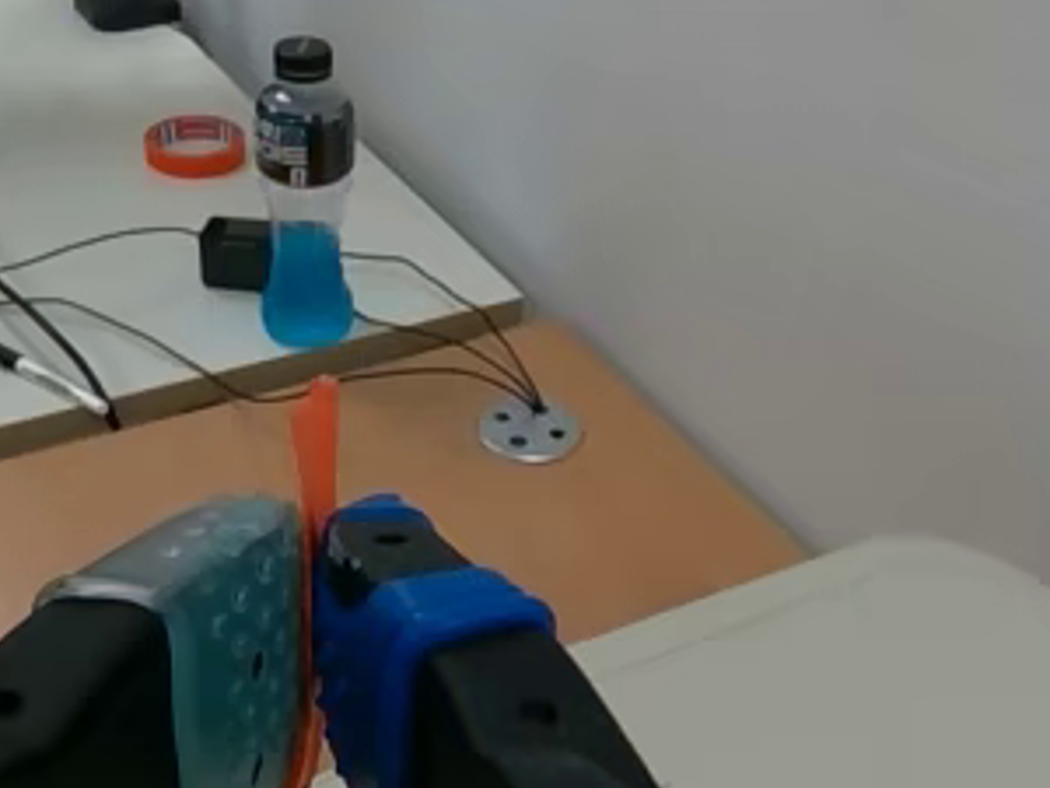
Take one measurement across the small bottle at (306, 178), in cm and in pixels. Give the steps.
Real size ≈ 22.4 cm
Opposite edges: (306, 40), (306, 344)
Size in the image = 344 - 40 = 304 px
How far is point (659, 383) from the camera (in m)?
1.00
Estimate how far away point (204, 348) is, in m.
1.02
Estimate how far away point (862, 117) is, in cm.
74.8
